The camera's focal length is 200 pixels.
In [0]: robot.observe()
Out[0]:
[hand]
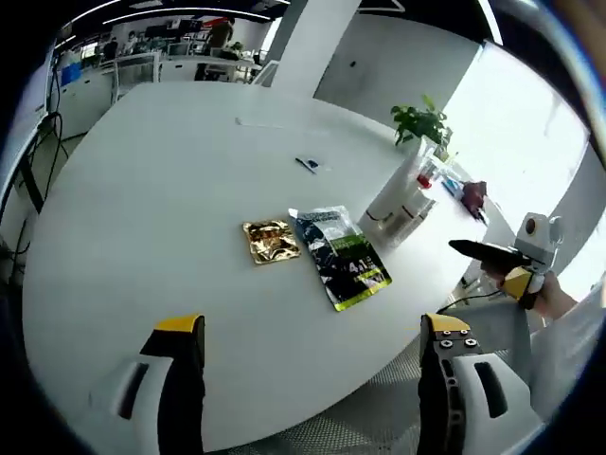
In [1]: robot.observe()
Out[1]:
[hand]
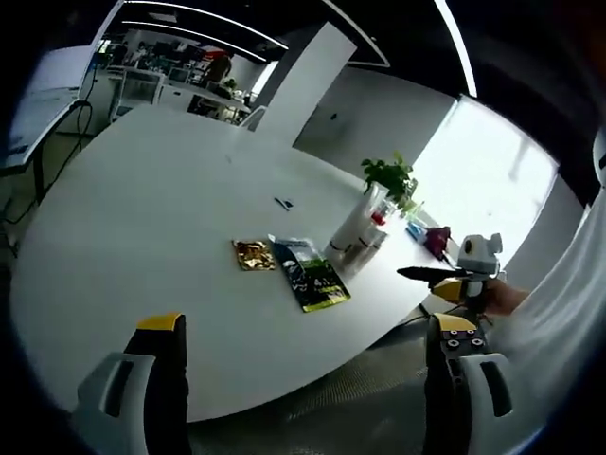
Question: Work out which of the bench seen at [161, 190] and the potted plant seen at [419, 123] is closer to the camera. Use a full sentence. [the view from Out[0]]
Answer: The bench seen at [161, 190] and the potted plant seen at [419, 123] differ in depth, and the closer of them is the bench.

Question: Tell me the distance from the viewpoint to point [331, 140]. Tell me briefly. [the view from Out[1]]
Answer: The scene depth at point [331, 140] is 129.0in.

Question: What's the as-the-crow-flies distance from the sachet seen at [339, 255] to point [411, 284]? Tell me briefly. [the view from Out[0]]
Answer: From the sachet seen at [339, 255] to point [411, 284] it is 5.8in.

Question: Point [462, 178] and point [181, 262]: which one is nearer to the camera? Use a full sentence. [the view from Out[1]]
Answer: Between point [462, 178] and point [181, 262], the one closer to the camera is point [181, 262].

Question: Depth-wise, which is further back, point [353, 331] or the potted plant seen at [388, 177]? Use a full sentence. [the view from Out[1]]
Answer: Of point [353, 331] and the potted plant seen at [388, 177], the more remote from the camera is the potted plant seen at [388, 177].

